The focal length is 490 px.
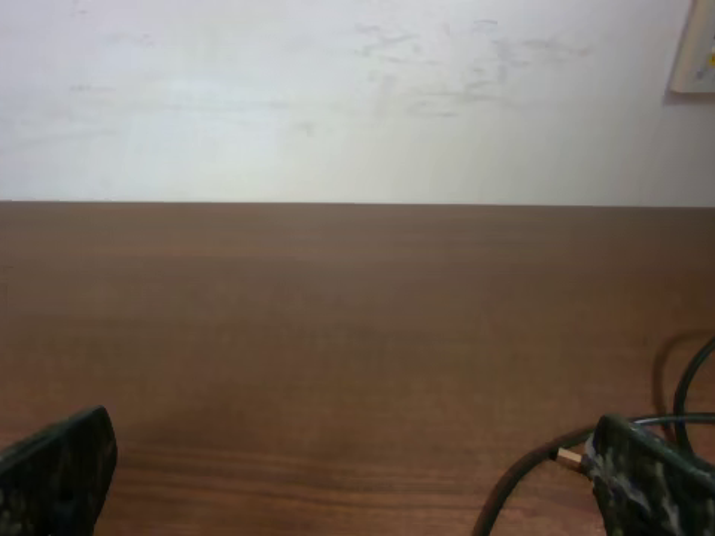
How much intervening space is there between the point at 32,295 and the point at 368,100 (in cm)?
41.1

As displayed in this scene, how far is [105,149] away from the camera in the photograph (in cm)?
61.0

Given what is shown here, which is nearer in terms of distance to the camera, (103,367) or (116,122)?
(103,367)

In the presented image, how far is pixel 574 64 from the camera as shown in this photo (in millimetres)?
542

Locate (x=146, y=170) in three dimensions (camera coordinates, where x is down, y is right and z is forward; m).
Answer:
(-0.127, -0.274, 0.622)

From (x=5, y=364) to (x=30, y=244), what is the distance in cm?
22.5

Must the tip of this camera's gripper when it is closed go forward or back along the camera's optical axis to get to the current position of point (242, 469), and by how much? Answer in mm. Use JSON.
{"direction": "forward", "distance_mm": 190}

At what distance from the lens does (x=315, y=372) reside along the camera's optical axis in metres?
0.357

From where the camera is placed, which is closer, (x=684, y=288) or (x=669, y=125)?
(x=684, y=288)

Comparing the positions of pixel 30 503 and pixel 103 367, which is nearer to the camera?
pixel 30 503

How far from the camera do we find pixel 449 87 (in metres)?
0.561

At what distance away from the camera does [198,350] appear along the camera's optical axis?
0.378 metres

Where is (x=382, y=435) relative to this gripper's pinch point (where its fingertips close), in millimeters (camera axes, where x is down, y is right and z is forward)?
(71, 17, 211)

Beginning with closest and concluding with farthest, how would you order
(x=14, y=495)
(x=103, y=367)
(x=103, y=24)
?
(x=14, y=495)
(x=103, y=367)
(x=103, y=24)

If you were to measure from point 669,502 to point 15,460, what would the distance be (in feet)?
0.323

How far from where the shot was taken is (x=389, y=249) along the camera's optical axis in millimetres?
522

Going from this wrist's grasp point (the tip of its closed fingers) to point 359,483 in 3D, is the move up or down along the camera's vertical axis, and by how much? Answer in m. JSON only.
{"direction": "down", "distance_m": 0.089}

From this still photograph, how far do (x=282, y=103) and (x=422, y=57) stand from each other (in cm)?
17.1

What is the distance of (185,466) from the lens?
287 millimetres

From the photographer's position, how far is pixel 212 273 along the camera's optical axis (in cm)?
48.1

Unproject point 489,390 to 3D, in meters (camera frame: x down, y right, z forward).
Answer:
(0.086, 0.092, 0.339)

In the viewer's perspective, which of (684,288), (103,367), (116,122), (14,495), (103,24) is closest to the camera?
(14,495)

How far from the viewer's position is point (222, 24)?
21.11 inches

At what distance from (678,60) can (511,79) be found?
17.8cm

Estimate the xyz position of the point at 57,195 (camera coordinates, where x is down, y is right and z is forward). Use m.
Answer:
(-0.098, -0.407, 0.644)

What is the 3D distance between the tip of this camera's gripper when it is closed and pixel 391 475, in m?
0.206

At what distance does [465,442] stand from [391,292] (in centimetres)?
17.4
